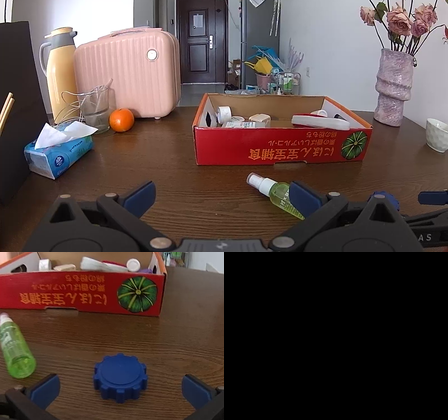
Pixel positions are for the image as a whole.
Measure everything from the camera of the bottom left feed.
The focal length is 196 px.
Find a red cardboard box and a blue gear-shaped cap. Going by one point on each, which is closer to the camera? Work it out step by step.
Red cardboard box: at (74, 295), depth ≈ 29.7 cm
Blue gear-shaped cap: at (120, 380), depth ≈ 17.5 cm
Depths: 17.5 < 29.7
Closer to the camera: blue gear-shaped cap
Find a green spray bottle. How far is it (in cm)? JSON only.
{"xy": [15, 348], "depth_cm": 18.8}
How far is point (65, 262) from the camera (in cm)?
49.1
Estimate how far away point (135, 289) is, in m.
0.282
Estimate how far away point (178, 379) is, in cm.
20.0
